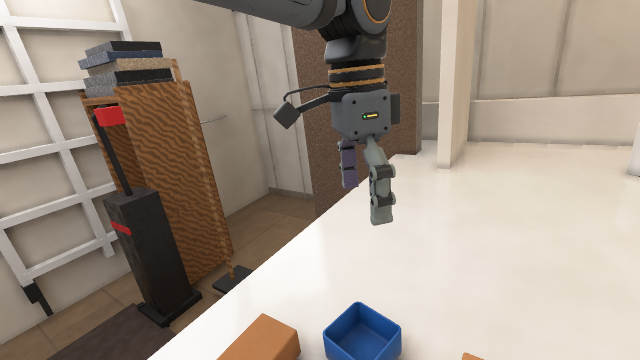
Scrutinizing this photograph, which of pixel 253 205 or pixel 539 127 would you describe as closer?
pixel 539 127

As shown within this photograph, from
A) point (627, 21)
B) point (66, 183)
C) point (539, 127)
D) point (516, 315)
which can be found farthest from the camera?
point (66, 183)

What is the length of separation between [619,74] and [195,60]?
2.932 metres

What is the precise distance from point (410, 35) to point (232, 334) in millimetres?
1236

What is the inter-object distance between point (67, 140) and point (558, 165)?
2643 mm

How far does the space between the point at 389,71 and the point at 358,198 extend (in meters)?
0.661

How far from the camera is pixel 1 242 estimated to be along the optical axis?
5.280 ft

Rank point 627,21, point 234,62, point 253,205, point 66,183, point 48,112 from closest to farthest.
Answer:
point 627,21 → point 48,112 → point 66,183 → point 234,62 → point 253,205

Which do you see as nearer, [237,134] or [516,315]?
[516,315]

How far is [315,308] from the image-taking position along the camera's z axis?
0.543m

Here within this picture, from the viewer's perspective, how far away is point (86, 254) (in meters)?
1.998

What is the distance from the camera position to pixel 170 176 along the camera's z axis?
1778mm

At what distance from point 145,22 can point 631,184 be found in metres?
2.875

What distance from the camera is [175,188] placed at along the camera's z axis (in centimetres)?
181.3

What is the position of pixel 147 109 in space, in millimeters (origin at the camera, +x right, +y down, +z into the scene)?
(-990, -405, 1625)

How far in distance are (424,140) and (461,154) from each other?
32.0 centimetres

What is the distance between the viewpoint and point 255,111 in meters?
3.116

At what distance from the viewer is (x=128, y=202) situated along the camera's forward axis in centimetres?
145.9

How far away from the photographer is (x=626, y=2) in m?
1.426

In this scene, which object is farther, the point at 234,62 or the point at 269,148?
the point at 269,148

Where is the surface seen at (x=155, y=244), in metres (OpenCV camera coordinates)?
(-0.927, 0.364, 1.597)

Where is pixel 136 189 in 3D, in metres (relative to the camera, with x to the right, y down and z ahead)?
(-1.062, 0.055, 1.640)

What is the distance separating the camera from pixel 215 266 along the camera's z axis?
2.137 meters
